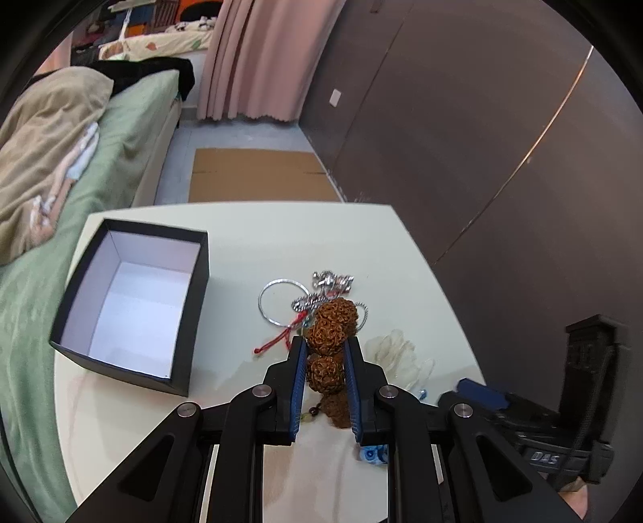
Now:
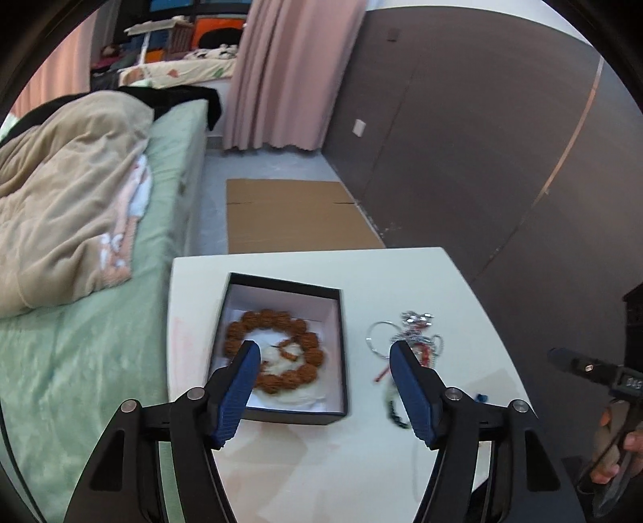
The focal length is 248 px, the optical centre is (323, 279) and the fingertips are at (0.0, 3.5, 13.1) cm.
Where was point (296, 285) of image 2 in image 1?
[166, 229]
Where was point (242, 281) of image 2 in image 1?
[117, 227]
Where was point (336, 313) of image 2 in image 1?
[196, 260]
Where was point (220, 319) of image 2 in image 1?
[81, 264]
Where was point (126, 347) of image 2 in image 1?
[37, 300]
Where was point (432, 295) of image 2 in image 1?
[375, 263]
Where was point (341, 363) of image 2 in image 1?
[181, 317]
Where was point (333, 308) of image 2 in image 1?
[197, 255]
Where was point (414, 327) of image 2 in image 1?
[326, 291]
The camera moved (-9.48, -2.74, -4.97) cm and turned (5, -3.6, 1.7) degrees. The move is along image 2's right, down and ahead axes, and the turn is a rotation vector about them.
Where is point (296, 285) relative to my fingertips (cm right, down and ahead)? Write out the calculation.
In image 1: (166, 229)
Lens distortion: too large to triangulate
Depth by eye ~ 22.3 cm
Right of the camera = (x - centre x) * depth / focal length = (296 - 323) * 22.3 / 248 = -2.4 cm
Down from the camera = (y - centre y) * depth / focal length = (285 - 279) * 22.3 / 248 = 0.5 cm
Offset = (right, down, depth) - fingertips = (-2.4, 0.5, 22.3) - (0.0, 3.5, 13.1) = (-2.4, -3.0, 9.2) cm
Between the fingers? no
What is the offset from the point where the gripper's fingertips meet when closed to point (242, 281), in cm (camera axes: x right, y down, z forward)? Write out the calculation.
In image 1: (117, 227)
Lens distortion: too large to triangulate
Depth by eye ~ 21.5 cm
Right of the camera ~ -7.3 cm
Down from the camera ~ 0.2 cm
Offset = (right, down, depth) - fingertips = (-7.3, 0.2, 21.5) - (0.0, 3.5, 13.1) = (-7.3, -3.3, 8.4) cm
Between the fingers? no
